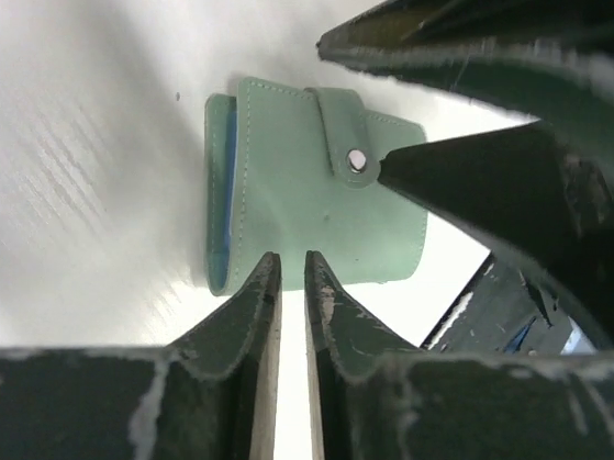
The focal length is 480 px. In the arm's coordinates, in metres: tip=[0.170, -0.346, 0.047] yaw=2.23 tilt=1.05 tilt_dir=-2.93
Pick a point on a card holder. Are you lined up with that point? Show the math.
Card holder: pixel (296, 142)
Going straight down, the gripper lands at: (231, 254)
Error right in the picture ≈ 0.019 m
Error up in the picture ≈ 0.042 m
Picture right, in the arm's axes = (cos(yaw), sin(yaw)) = (cos(2.23), sin(2.23)) = (-0.612, 0.790)
Picture up, in the arm's axes = (-sin(yaw), cos(yaw)) = (-0.790, -0.612)
Move = error right * picture right + error up * picture up = 0.019 * (-0.612, 0.790) + 0.042 * (-0.790, -0.612) = (-0.045, -0.011) m
Goal = tip + move = (0.170, -0.346) + (-0.045, -0.011) = (0.125, -0.357) m
Distance to move = sqrt((-0.045)^2 + (-0.011)^2) = 0.046 m
Lined up (within 0.02 m)? 0.046 >= 0.02, so no
